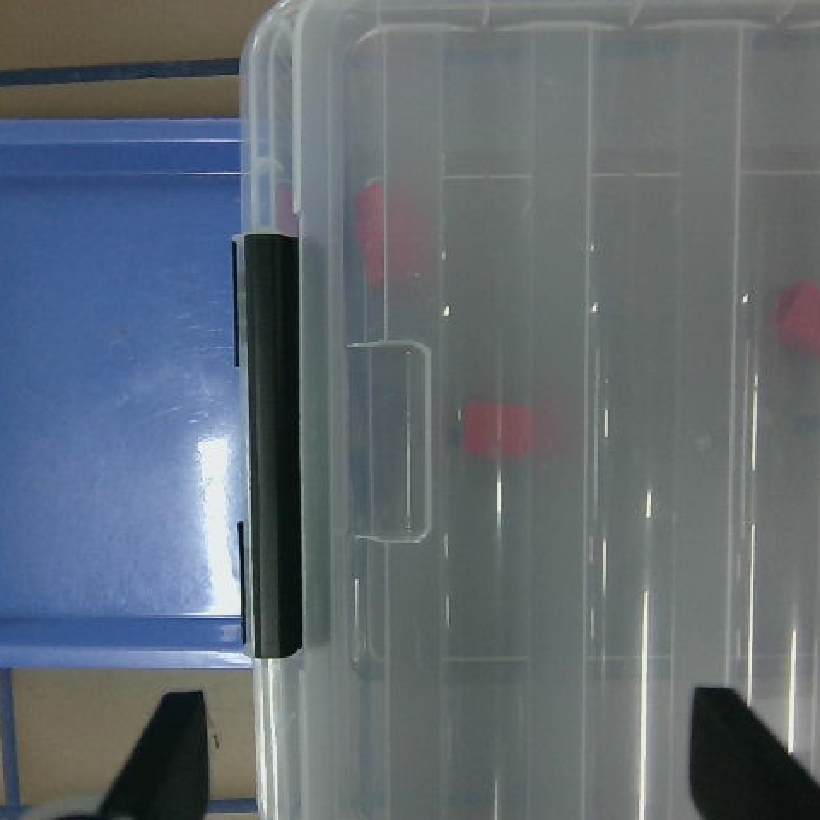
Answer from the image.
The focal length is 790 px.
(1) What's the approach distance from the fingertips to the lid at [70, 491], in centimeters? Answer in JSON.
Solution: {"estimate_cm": 34.8}
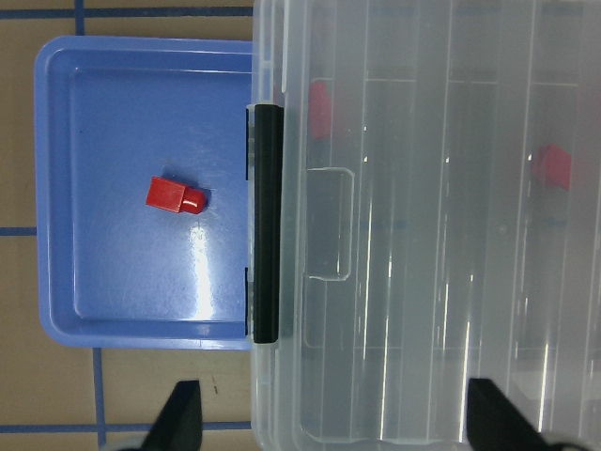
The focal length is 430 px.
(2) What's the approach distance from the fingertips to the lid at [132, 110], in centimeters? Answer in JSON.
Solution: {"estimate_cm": 34.3}
